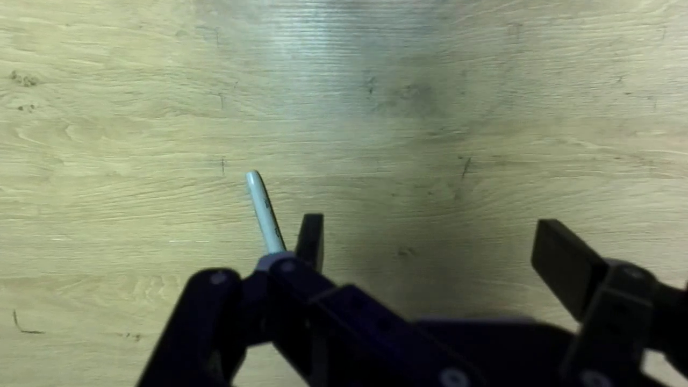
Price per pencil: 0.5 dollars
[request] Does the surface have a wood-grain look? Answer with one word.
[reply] Yes
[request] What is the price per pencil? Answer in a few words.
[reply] 0.5 dollars
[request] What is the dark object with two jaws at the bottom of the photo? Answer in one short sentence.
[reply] It is a black gripper.
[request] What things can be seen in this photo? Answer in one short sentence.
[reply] A pale pen-like stick and a black gripper are in view over a wood-grain surface.
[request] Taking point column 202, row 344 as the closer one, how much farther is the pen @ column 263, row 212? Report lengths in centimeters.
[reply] 30.3
